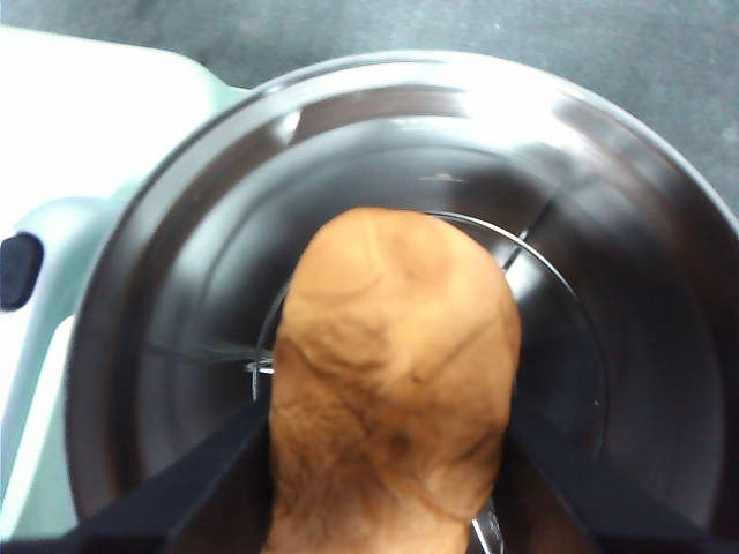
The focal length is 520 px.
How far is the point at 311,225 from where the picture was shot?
0.455 ft

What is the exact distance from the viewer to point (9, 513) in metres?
0.16

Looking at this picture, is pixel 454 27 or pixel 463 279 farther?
pixel 454 27

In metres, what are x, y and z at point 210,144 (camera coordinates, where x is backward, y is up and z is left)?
(-0.115, 0.029, 0.037)

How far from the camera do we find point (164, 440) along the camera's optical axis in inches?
5.49

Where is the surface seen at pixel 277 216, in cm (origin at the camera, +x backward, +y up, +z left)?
(-13.5, 1.5, 2.6)

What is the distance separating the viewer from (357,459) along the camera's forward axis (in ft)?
0.30

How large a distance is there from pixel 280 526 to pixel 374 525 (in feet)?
0.06

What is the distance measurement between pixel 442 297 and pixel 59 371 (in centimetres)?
13.8

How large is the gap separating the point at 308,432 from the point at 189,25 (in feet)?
0.91

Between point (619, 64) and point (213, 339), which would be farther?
point (619, 64)

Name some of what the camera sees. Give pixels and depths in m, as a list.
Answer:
- orange-brown potato (393, 371): 0.091 m
- steel bowl (162, 241): 0.123 m

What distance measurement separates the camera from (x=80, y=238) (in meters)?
0.15

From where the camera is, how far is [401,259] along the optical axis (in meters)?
0.10

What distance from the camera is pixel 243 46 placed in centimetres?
28.5

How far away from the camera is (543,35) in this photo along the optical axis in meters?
0.25

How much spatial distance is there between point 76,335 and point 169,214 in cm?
3.5

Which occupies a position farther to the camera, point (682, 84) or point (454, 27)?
point (454, 27)
